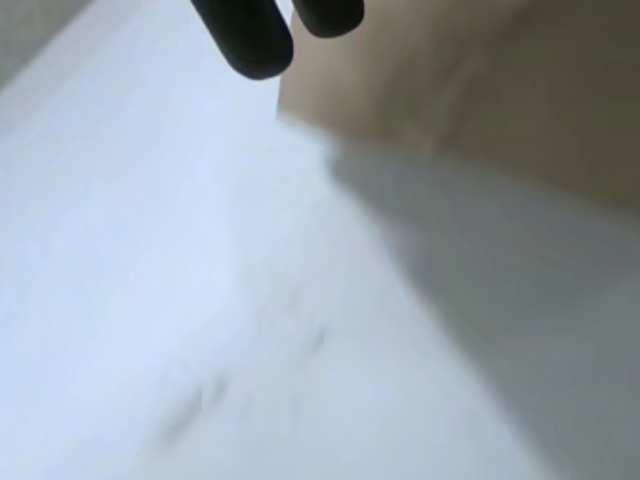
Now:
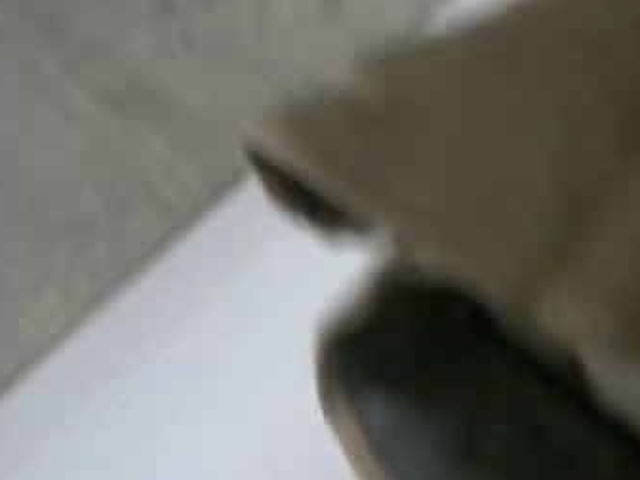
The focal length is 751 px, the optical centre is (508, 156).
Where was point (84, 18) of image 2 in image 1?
out of view
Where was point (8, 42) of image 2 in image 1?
out of view
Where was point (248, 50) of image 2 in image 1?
out of view
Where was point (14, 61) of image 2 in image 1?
out of view
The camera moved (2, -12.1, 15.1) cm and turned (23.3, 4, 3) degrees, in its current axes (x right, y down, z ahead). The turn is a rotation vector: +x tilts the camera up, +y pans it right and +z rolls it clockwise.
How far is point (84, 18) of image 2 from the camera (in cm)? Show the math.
In image 1: out of view, so can't triangulate
Depth by eye ≈ 56.0 cm
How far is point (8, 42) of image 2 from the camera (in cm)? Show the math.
In image 1: out of view, so can't triangulate
Depth by eye ≈ 53.3 cm
